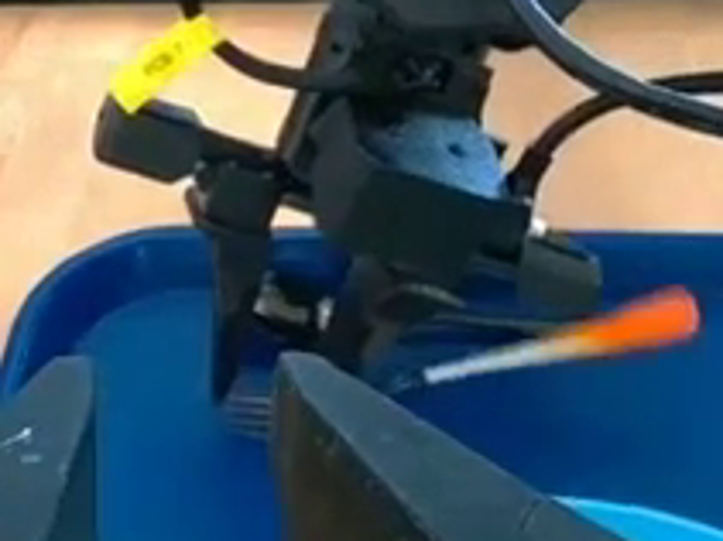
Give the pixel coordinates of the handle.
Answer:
(597, 333)

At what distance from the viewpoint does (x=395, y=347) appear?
46.8 centimetres

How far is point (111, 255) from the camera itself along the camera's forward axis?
1.578ft

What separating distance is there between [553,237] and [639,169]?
0.529 feet

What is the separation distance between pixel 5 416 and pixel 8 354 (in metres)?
0.362

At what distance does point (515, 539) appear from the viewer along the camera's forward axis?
72mm

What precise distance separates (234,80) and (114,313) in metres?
0.182

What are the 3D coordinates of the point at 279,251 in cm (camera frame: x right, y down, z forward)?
(-3.7, -0.8, 47.6)

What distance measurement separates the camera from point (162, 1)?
663 millimetres

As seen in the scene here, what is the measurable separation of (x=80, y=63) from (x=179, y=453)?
28.2cm

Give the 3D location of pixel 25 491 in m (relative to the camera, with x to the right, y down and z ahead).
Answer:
(-0.023, 0.015, 0.073)

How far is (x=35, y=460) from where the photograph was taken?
0.078 metres

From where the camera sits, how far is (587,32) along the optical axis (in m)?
0.642

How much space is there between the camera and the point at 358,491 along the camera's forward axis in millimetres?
83

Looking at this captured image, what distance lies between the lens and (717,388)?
1.509ft
